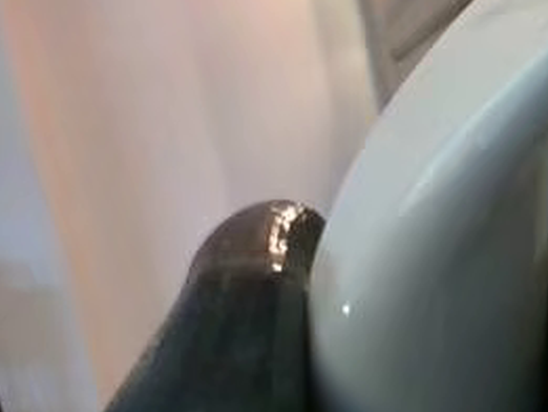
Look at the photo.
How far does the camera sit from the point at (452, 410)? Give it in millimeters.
about 62 millimeters

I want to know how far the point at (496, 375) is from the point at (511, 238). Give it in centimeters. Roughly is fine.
about 1 centimeter

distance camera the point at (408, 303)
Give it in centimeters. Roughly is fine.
about 6 centimeters

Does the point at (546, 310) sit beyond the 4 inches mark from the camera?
no

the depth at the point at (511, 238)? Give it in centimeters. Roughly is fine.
about 6 centimeters

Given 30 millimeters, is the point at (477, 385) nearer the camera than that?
no

